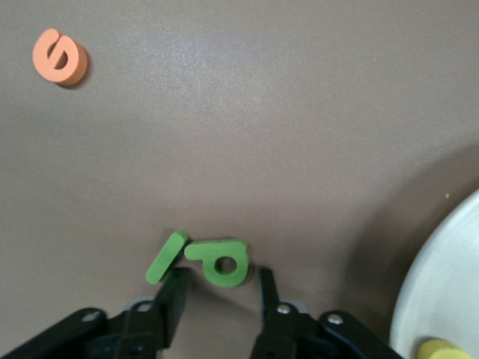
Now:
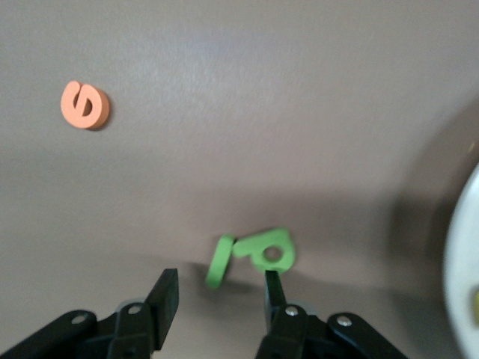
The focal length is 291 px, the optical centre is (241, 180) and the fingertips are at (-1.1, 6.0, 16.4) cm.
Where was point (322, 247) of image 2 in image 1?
[278, 268]
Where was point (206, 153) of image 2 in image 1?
[178, 140]
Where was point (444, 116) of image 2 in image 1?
[429, 157]
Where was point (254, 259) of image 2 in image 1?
[203, 267]
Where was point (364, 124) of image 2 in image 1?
[347, 146]
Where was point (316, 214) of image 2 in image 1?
[278, 232]
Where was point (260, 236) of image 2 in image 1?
[216, 244]
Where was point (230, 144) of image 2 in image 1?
[206, 136]
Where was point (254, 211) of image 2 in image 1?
[216, 214]
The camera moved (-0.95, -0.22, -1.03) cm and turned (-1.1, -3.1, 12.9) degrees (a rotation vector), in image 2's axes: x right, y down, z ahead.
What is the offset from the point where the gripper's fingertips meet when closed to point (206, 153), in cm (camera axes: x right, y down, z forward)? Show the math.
Same point in image 1: (178, 140)
Lens distortion: small
With the camera's turn undone = (178, 140) rotated by (1.1, 3.1, -12.9) degrees = (186, 148)
Parallax in x = 186 - 206 = -20 px
Pixels from centre = 186 - 241 = -55 px
Depth = (focal length · move right - pixels from centre · move ahead) / parallax = (291 · (-0.95) - (-55) · (-1.03)) / (-20) = (-276.45 - 56.65) / (-20) = -333.1 / (-20) = 16.7 cm
Right of the camera = (x - centre x) · depth / focal length = (206 - 241) · 16.7 / 291 = -2.0 cm
Down from the camera = (y - centre y) · depth / focal length = (153 - 180) · 16.7 / 291 = -1.5 cm
Offset = (right, down, depth) - fingertips = (-2.0, -1.5, 16.7) - (-1.1, 6.0, 16.4) = (-0.9, -7.5, 0.3) cm
Between the fingers? no
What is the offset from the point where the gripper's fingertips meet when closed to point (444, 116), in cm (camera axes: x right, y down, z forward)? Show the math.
Same point in image 1: (429, 157)
Lens distortion: small
With the camera's turn undone = (429, 157) rotated by (1.1, 3.1, -12.9) degrees = (442, 106)
Parallax in y = 106 - 116 = -10 px
Pixels from centre = 106 - 180 = -74 px
Depth = (focal length · move down - pixels from centre · move ahead) / parallax = (291 · (-0.22) - (-74) · (-1.03)) / (-10) = (-64.02 - 76.22) / (-10) = -140.24 / (-10) = 14.0 cm
Right of the camera = (x - centre x) · depth / focal length = (444 - 241) · 14.0 / 291 = 9.8 cm
Down from the camera = (y - centre y) · depth / focal length = (116 - 180) · 14.0 / 291 = -3.1 cm
Offset = (right, down, depth) - fingertips = (9.8, -3.1, 14.0) - (-1.1, 6.0, 16.4) = (10.9, -9.1, -2.4) cm
Between the fingers? no
